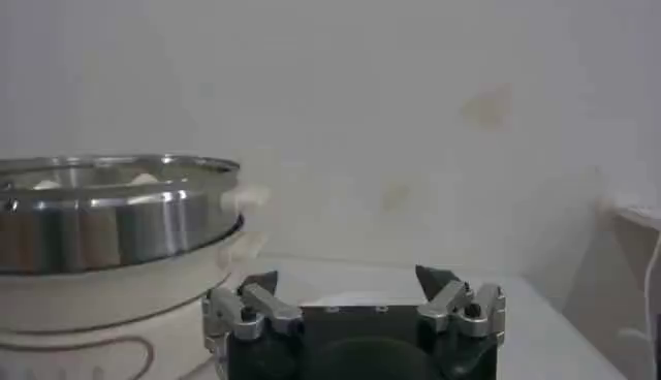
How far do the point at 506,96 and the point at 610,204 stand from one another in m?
0.280

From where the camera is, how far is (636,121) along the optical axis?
57.8cm

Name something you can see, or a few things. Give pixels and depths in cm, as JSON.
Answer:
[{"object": "steamer", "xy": [114, 218], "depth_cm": 28.6}]

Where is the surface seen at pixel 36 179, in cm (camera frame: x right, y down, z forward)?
(-39.2, -2.1, 44.0)

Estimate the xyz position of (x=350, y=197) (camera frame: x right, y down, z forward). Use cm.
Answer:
(3.5, 0.6, 67.0)

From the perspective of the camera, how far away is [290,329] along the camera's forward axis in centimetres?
12.1

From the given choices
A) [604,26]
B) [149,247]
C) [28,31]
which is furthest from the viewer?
[28,31]

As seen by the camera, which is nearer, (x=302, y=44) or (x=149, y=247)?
(x=149, y=247)

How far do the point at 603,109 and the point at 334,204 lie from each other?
509 mm

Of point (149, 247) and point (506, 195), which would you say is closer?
point (149, 247)

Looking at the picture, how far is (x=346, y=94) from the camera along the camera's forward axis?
0.631m

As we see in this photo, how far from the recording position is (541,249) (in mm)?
644

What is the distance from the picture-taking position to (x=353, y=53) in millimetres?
614

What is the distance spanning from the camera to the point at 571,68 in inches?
22.57

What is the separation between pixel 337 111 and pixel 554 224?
1.521 feet

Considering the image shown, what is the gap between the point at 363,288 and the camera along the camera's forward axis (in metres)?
0.586

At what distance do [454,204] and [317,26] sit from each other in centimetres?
42.1

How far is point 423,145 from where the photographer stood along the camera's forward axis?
2.073 feet
